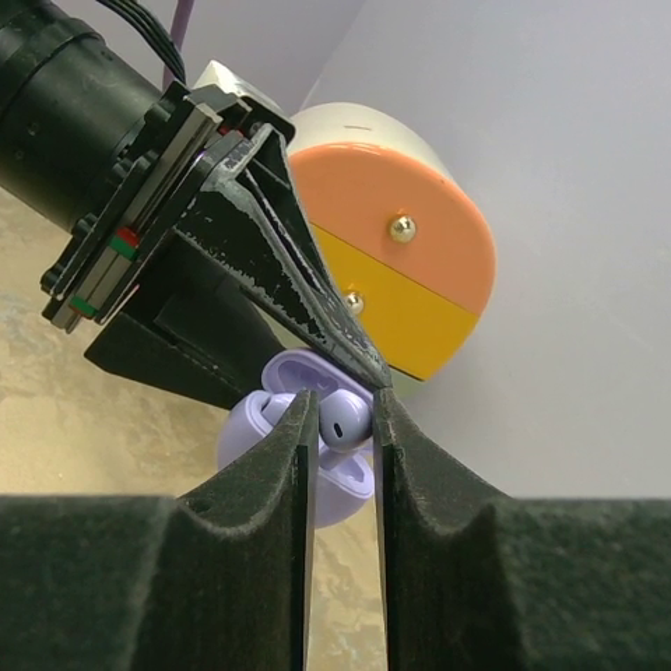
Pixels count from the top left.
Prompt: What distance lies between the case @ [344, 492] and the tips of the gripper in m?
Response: 0.029 m

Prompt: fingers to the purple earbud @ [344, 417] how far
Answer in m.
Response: 0.005 m

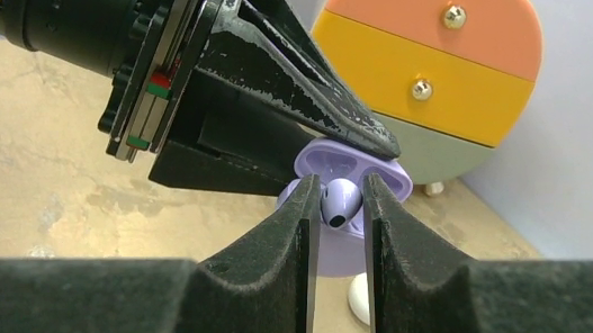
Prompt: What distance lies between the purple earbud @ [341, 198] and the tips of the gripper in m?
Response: 0.010 m

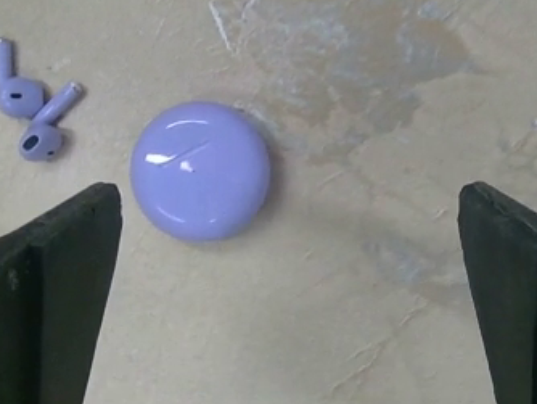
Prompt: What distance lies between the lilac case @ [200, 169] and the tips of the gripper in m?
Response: 0.076 m

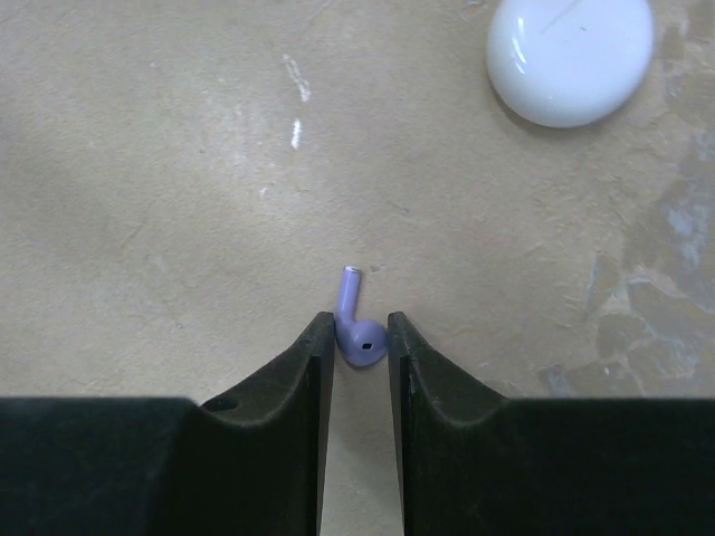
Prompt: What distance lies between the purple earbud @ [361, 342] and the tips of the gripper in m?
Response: 0.007 m

